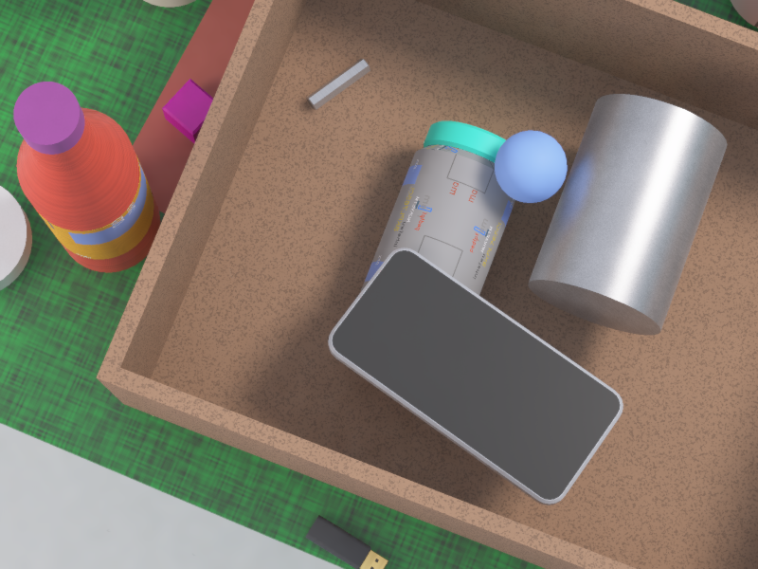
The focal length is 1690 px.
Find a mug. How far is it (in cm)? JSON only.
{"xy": [628, 213], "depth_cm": 90.0}
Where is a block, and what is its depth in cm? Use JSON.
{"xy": [189, 109], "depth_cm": 98.5}
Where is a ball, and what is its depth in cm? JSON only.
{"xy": [531, 166], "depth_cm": 91.4}
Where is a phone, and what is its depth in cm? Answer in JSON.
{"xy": [476, 376], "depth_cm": 90.6}
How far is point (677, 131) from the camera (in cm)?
90.9
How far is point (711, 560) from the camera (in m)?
0.969
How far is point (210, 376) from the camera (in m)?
0.979
